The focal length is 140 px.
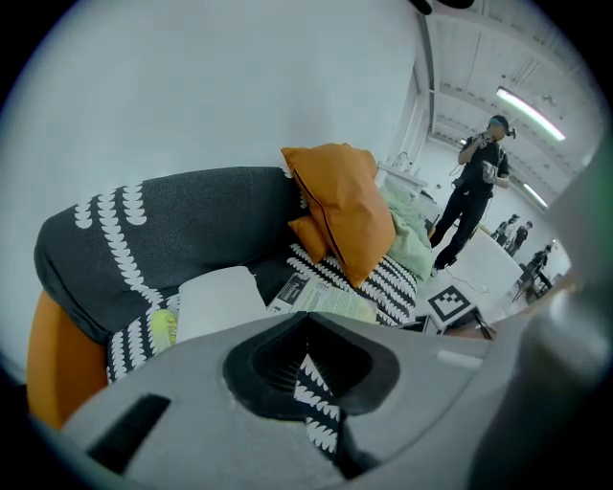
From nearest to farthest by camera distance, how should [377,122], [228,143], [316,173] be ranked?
[228,143] < [316,173] < [377,122]

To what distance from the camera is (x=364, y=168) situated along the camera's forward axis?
1.719ft

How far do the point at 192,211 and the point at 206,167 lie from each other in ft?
0.43

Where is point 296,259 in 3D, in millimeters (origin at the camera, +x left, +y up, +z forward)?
(40, -62, 536)

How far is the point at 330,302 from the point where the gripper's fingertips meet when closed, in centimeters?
27.7

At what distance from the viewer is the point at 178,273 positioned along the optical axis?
290 mm

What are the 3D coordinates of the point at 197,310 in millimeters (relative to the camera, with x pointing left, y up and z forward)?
(210, -130, 224)

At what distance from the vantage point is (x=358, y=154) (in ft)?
1.77

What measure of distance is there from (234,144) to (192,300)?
409mm

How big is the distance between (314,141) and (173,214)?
1.873 ft

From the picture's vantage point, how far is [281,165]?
0.49 m

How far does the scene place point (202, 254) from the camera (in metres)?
0.33

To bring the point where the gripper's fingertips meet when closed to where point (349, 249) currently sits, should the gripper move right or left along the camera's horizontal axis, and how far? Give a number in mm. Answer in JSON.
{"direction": "right", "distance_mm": 131}

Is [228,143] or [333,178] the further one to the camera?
[333,178]

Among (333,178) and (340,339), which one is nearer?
(340,339)

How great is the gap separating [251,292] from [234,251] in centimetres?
16.2

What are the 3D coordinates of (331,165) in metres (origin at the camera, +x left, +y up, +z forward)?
(-0.080, 0.254, 0.432)

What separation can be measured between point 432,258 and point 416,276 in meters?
0.18

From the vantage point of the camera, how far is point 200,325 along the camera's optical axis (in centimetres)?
20.3

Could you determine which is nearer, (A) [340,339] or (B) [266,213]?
(A) [340,339]

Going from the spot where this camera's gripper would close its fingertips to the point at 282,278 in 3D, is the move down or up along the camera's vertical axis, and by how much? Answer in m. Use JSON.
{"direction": "down", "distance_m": 0.057}

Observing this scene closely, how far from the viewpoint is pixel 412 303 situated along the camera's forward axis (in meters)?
0.46

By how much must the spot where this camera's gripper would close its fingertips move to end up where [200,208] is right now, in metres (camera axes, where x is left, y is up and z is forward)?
(0.272, 0.140, 0.196)

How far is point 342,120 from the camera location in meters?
0.57

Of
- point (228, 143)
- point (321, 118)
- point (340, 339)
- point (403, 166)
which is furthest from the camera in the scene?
point (403, 166)

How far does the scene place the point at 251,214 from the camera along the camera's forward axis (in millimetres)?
422

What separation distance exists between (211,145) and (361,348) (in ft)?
1.56
